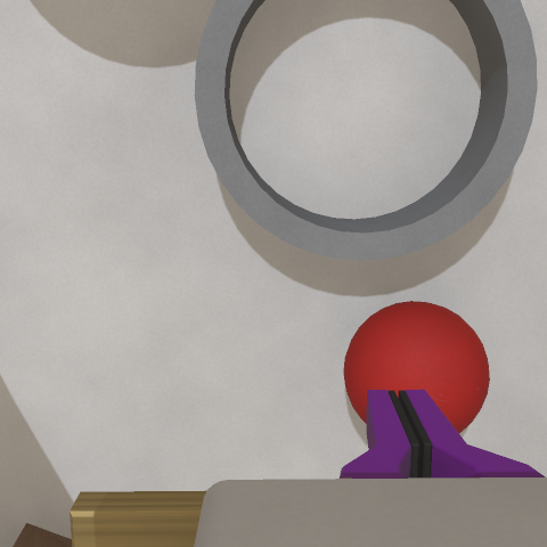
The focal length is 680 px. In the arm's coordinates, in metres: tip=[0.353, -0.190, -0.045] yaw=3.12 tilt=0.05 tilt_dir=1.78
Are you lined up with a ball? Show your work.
Ball: pixel (419, 359)
Where the gripper would land: (367, 341)
Gap right in the image ≈ 0.013 m
Gap up in the image ≈ -0.001 m
Image right, in the arm's axes = (cos(yaw), sin(yaw)) = (cos(3.12), sin(3.12)) = (-1.000, 0.022)
Image up, in the arm's axes = (-sin(yaw), cos(yaw)) = (-0.022, -1.000)
Move = gap right × image right + gap up × image up = 0.013 × (-1.000, 0.022) + (-0.001) × (-0.022, -1.000) = (-0.013, 0.001) m
Target = tip + move = (0.353, -0.190) + (-0.013, 0.001) = (0.340, -0.189) m
Length of the move = √((-0.013)² + 0.001²) = 0.013 m
Lined up (within 0.02 m)? 0.013 < 0.02, so yes
